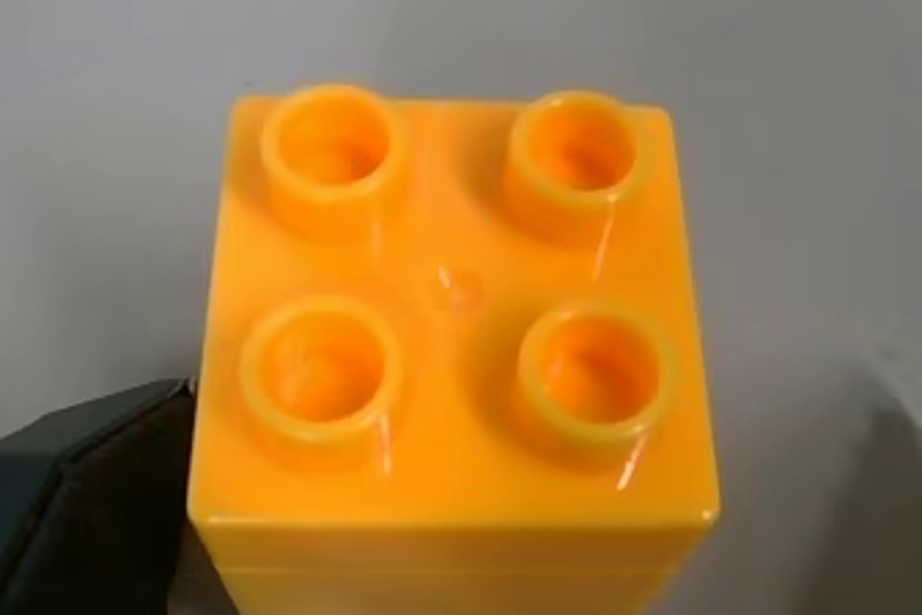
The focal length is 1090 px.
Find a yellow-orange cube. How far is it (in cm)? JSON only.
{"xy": [459, 369], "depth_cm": 7.5}
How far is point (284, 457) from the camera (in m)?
0.071
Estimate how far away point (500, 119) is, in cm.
8.4
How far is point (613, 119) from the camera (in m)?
0.080
